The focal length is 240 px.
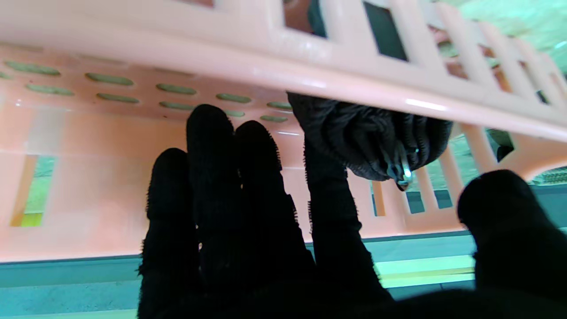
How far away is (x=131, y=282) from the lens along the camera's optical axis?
353 millimetres

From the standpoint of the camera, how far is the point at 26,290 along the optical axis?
0.338 metres

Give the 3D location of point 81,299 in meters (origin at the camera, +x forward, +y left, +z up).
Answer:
(0.339, 0.287, -0.199)

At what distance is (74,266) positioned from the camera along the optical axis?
1.171ft

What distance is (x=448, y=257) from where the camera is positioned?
15.73 inches

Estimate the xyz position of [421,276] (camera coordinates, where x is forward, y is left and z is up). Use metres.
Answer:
(0.383, -0.221, -0.186)

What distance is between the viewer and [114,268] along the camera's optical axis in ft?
1.181

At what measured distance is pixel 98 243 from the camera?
0.118 m

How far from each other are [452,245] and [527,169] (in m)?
0.362

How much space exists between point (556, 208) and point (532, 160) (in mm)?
539

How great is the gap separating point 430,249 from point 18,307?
24.61 inches

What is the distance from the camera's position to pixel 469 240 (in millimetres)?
415

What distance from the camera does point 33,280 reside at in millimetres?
344

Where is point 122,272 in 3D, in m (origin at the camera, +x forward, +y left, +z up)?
(0.358, 0.240, -0.169)

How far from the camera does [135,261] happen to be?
36.5cm
